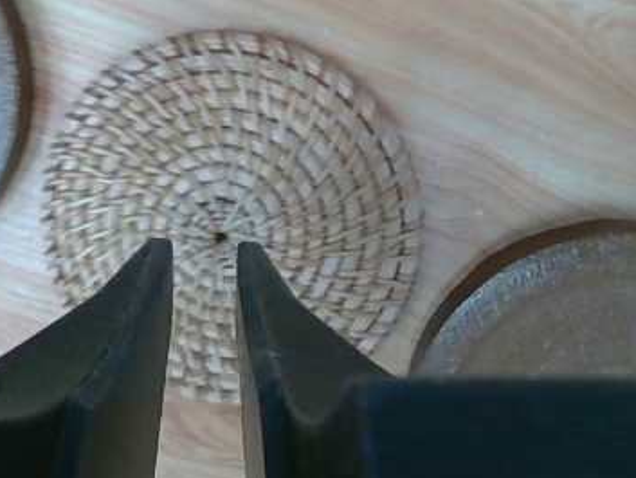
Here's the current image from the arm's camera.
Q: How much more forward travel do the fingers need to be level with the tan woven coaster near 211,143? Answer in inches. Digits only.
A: 1.8
